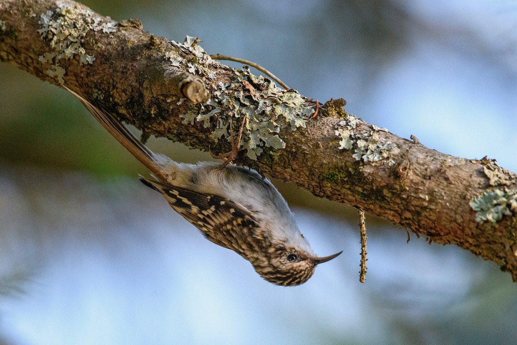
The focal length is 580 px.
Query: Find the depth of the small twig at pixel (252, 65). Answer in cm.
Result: About 22.0 cm from the camera.
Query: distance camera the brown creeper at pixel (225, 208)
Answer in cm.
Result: 22.2 cm, roughly.
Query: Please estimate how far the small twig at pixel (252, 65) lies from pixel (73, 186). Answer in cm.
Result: Looks like 11.2 cm.
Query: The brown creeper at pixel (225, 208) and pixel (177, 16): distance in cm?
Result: Estimated: 11.5 cm.
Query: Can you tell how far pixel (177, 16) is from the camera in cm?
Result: That's 28.6 cm.
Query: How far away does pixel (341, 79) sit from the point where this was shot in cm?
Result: 30.7 cm, roughly.
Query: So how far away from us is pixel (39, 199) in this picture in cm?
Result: Pixel (39, 199) sits about 27.2 cm away.
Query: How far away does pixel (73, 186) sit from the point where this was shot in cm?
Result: I'd estimate 27.5 cm.
